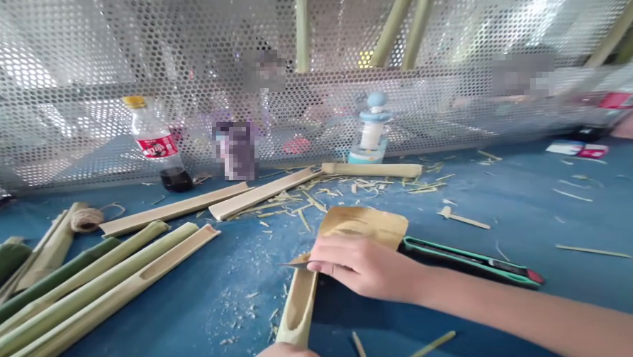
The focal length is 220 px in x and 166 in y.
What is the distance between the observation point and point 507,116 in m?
1.029

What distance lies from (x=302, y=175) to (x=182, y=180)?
10.43 inches

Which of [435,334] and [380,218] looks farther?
[380,218]

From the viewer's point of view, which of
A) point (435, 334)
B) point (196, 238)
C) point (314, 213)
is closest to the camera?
point (435, 334)

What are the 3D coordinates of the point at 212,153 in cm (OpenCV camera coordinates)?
(-23.6, -7.5, 48.5)

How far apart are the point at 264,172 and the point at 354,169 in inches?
8.32

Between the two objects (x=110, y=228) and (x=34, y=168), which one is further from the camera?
(x=34, y=168)

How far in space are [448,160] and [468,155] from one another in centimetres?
7.6

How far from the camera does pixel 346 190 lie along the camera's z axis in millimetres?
481

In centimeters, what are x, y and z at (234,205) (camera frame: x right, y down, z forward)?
(-14.9, 6.4, 38.3)

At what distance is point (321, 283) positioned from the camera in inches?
10.25

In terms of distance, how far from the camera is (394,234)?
317mm

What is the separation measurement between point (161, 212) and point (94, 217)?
0.363 ft

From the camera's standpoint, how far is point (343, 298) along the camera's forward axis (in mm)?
243

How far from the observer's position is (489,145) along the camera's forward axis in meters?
0.754

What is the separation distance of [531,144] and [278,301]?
0.870 meters

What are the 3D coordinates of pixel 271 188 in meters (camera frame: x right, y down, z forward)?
(-0.091, 0.026, 0.436)

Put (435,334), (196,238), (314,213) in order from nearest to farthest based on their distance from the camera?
(435,334) → (196,238) → (314,213)

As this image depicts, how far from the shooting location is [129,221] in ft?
1.056

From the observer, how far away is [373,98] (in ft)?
1.666

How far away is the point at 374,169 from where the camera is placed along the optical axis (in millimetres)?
523

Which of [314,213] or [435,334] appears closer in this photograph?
[435,334]

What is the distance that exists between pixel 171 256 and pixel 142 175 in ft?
1.150
